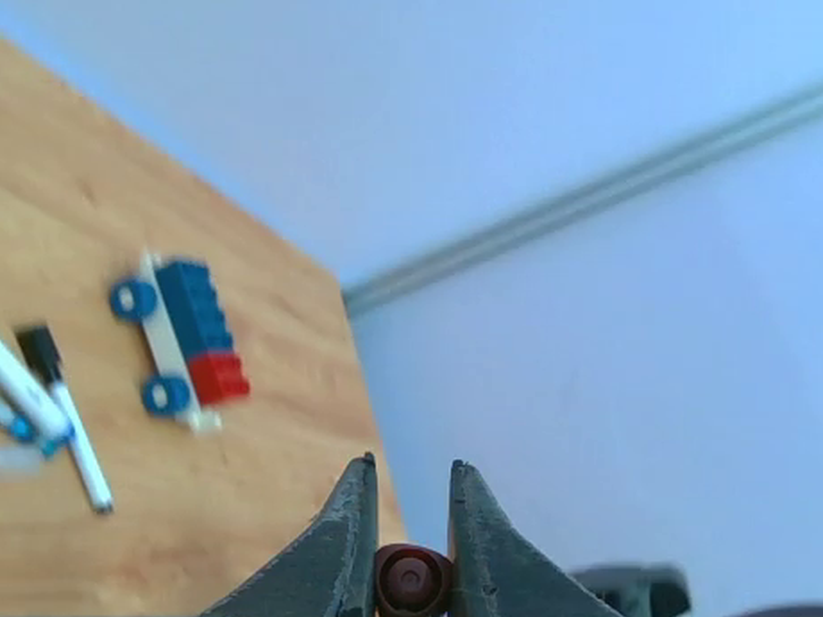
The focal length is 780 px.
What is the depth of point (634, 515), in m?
0.783
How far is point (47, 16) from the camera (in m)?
0.479
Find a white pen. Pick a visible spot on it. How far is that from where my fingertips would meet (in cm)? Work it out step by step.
Where the fingertips would meet: at (418, 480), depth ≈ 14.9 cm
White pen: at (34, 338), depth ≈ 39.4 cm
Forward = object depth − fingertip depth = 39.4 − 14.9 = 24.5 cm
Right of the fingertips ≈ -19.9 cm
Down from the fingertips ≈ -4.4 cm
Straight-line distance = √(forward² + right² + down²) = √(24.5² + (-19.9)² + (-4.4)²) = 31.9 cm
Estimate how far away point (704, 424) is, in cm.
77.8
